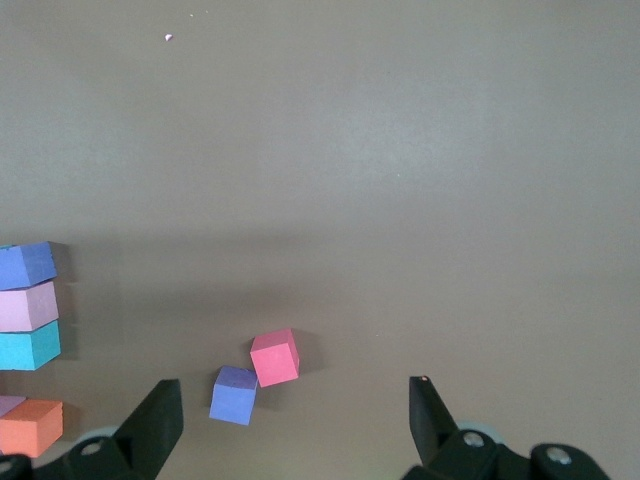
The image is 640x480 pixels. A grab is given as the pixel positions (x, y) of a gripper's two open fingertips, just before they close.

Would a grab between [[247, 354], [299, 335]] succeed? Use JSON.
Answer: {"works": true}

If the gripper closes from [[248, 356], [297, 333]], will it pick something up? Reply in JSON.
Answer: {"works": true}

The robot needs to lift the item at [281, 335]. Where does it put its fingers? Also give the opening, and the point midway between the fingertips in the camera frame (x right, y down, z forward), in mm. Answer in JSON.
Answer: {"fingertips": [[252, 339], [300, 370]], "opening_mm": 90, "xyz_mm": [-72, 178, 607]}

